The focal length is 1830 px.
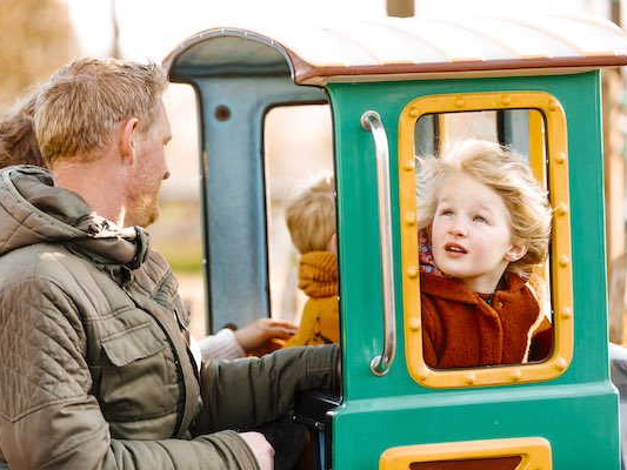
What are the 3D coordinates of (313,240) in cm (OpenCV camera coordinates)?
(0, 2, 664)

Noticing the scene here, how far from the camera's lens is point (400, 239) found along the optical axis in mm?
4318

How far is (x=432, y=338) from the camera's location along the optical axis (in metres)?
4.43

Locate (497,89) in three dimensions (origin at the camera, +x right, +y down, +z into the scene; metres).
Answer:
(0.44, -0.34, 4.35)

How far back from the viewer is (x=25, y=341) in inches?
160

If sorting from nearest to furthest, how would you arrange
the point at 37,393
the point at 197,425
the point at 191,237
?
1. the point at 37,393
2. the point at 197,425
3. the point at 191,237

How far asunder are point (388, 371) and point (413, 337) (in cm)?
10

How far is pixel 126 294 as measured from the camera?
14.8 feet

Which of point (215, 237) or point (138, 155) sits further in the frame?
point (215, 237)

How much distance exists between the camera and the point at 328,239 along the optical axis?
21.6 ft

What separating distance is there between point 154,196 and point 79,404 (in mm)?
860

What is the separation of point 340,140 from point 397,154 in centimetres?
14

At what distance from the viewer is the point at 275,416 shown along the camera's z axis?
209 inches

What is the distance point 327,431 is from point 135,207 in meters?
0.81

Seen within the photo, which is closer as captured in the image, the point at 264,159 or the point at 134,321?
the point at 134,321

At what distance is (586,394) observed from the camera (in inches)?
175

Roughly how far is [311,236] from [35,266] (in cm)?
253

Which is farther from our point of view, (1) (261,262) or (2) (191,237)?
(2) (191,237)

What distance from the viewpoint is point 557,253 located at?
14.4ft

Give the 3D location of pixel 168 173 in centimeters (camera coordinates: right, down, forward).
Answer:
(-38, -16, 483)

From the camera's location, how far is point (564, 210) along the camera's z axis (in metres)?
4.38

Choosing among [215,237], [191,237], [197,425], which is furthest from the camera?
[191,237]

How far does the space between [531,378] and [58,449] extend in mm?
1171
